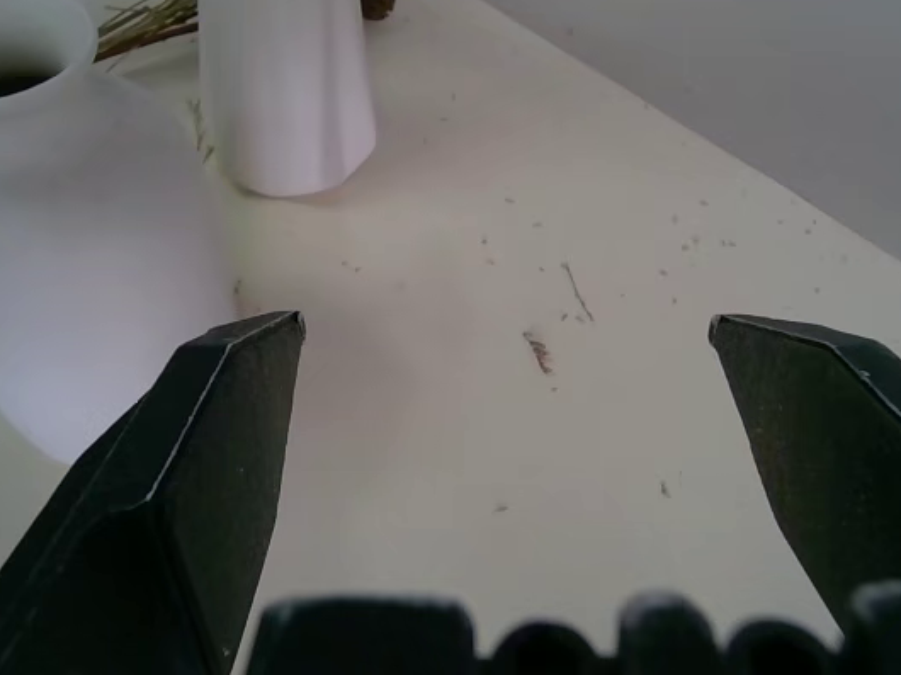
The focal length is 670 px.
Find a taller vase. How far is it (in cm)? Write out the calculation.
Pixel: (284, 84)
Edge pixels: (201, 33), (359, 13)
Span in pixels = sqrt((359 - 201)^2 + (33 - 13)^2) = 159 px
True span: about 6.2 cm
Depth = focal length * true span / span in pixels = 670 * 6.2 / 159 = 26.1 cm
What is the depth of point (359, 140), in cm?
30.4
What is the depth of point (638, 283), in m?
0.31
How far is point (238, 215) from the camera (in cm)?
30.0
